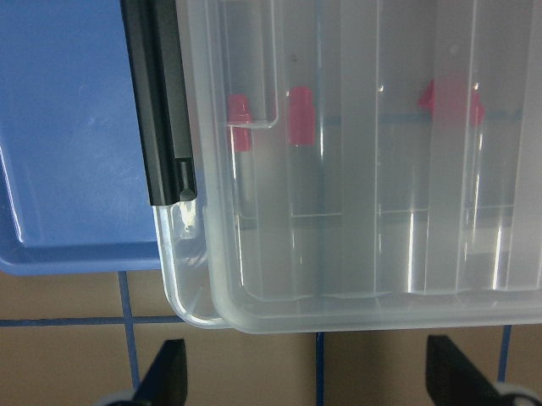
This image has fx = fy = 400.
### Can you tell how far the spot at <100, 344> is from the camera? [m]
0.522

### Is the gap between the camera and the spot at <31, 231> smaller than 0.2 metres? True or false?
False.

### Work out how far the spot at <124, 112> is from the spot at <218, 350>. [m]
0.321

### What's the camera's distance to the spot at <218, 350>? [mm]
522

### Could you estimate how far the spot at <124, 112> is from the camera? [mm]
430

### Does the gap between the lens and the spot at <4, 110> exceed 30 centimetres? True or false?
True.

